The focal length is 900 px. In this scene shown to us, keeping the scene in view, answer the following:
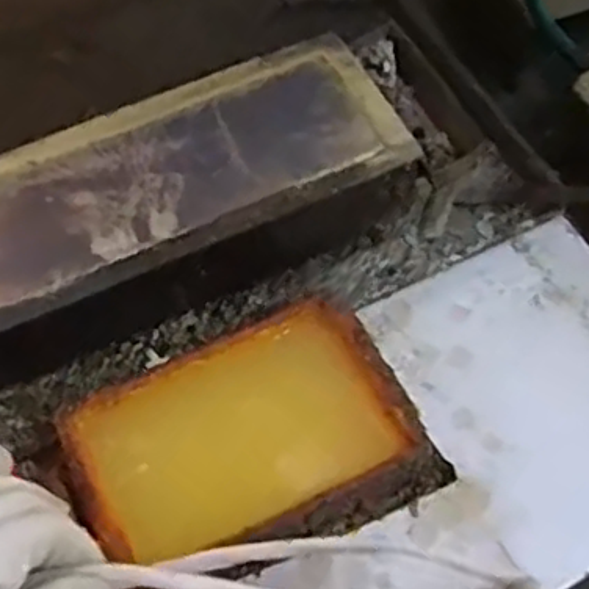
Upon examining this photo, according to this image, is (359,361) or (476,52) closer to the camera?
(359,361)

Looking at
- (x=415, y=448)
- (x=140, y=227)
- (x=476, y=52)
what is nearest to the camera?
(x=415, y=448)

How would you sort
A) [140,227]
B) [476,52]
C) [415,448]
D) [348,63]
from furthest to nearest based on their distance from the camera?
[476,52] → [348,63] → [140,227] → [415,448]

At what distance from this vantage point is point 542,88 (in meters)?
0.814

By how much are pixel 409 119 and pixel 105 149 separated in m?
0.229

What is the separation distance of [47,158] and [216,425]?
236 millimetres

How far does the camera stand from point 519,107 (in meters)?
0.824

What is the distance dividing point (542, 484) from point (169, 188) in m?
0.325

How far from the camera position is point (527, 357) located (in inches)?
25.65

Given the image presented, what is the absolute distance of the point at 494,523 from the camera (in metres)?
0.584

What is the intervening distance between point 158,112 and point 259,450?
0.272 meters

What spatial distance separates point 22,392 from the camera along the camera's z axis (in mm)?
645

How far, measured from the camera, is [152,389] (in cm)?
57.8

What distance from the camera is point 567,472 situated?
1.963 feet

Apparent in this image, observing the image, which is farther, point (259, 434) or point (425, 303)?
point (425, 303)

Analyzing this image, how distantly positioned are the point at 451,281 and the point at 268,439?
0.210m

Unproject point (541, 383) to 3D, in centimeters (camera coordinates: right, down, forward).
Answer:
(17.6, 6.3, 64.0)

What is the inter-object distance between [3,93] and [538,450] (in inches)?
21.38

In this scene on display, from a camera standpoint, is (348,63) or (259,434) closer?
(259,434)

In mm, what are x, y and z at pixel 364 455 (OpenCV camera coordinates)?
(42, 97, 541)

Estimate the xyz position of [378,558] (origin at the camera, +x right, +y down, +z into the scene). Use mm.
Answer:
(54, 171, 577)

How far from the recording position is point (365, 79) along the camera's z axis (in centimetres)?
67.5

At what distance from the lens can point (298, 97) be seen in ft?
2.239
